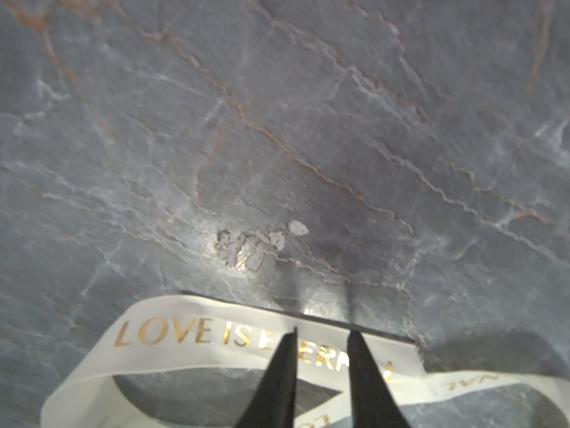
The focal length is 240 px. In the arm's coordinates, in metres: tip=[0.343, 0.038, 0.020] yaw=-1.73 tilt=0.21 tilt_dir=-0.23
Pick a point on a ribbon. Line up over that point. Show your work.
Ribbon: at (192, 334)
Spot straight below the gripper: (314, 326)
Gap right in the picture ≈ -0.052 m
Gap up in the picture ≈ -0.001 m
Picture right, in the arm's axes = (cos(yaw), sin(yaw)) = (cos(-1.73), sin(-1.73)) = (-0.159, -0.987)
Picture up, in the arm's axes = (-sin(yaw), cos(yaw)) = (0.987, -0.159)
Move = gap right × picture right + gap up × picture up = -0.052 × (-0.159, -0.987) + (-0.001) × (0.987, -0.159) = (0.007, 0.051) m
Target = tip + move = (0.343, 0.038) + (0.007, 0.051) = (0.350, 0.089) m
Length of the move = √(0.007² + 0.051²) = 0.051 m
Already lined up (within 0.02 m)? 0.051 ≥ 0.02, so no
